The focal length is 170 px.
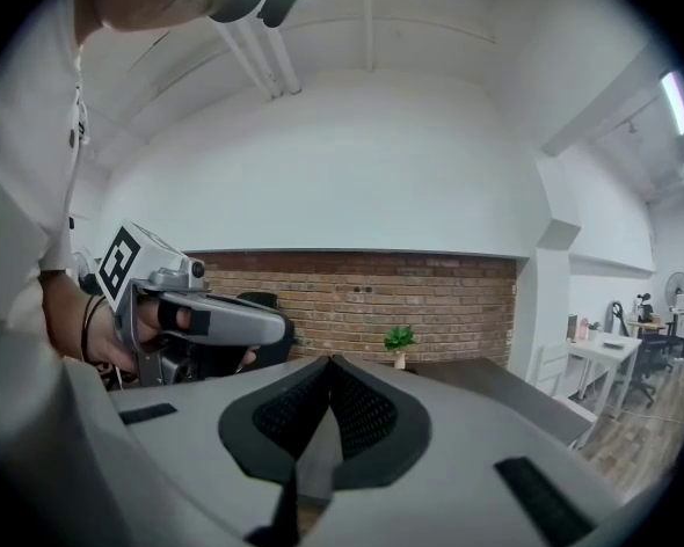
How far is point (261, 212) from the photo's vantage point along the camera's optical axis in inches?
39.88

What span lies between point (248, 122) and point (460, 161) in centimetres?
166.1

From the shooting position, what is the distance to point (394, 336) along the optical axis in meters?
0.822

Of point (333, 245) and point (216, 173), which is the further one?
point (216, 173)

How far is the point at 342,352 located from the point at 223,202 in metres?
1.327

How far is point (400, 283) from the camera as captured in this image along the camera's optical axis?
1054 mm

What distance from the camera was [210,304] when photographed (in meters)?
0.120

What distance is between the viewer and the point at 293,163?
1008 mm

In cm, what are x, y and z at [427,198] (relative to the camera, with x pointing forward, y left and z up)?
(91.8, -49.7, 43.3)

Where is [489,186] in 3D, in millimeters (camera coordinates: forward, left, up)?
(878, -971, 566)

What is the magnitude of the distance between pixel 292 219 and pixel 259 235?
238 millimetres

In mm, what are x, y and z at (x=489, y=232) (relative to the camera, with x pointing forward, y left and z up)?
(872, -899, 245)

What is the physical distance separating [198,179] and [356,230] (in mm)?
1392

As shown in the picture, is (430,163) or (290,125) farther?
(290,125)

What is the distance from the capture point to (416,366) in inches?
37.28

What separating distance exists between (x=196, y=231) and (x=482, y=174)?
6.786 feet

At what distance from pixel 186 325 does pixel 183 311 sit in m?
0.012

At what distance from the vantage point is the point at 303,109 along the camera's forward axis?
1.031m

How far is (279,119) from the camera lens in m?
1.045

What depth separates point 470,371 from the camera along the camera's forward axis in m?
0.814
